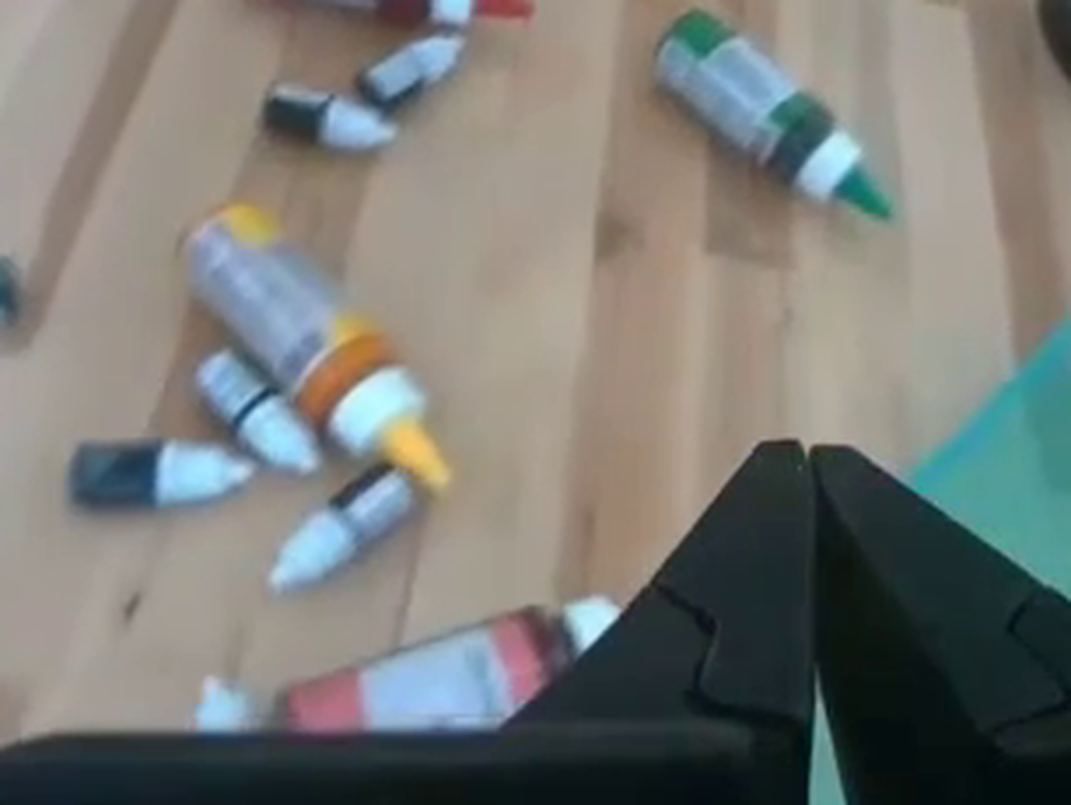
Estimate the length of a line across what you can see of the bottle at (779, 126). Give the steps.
Physical span ≈ 11.8 cm
Edge pixels: (670, 31), (883, 218)
Span in pixels = sqrt((883 - 670)^2 + (218 - 31)^2) = 283 px
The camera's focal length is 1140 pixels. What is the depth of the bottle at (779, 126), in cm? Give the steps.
Depth = focal length * physical span / span in pixels = 1140 * 11.8 / 283 = 47.5 cm
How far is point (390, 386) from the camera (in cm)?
35.7
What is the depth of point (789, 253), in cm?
46.4
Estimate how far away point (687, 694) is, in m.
0.06
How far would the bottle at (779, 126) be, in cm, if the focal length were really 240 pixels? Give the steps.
Depth = focal length * physical span / span in pixels = 240 * 11.8 / 283 = 10.0 cm
